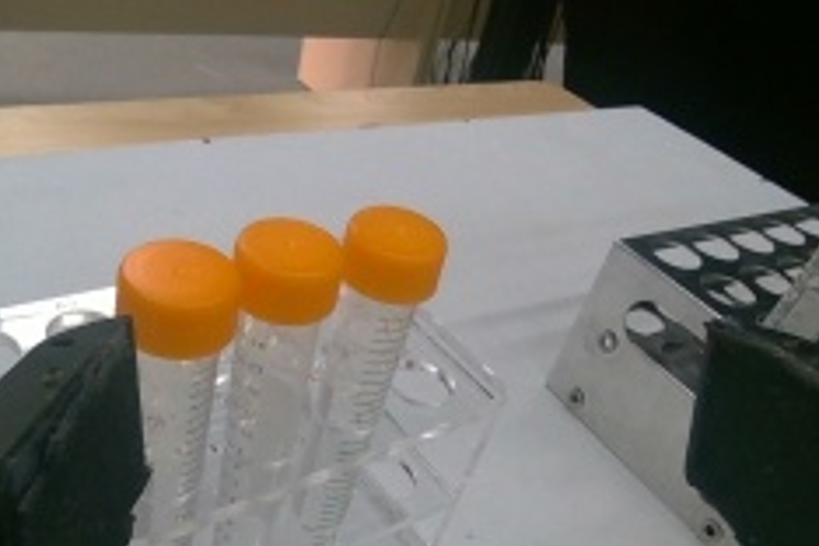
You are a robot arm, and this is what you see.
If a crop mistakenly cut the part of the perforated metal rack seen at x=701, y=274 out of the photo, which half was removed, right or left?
right
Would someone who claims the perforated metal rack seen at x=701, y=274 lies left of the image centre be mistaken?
yes
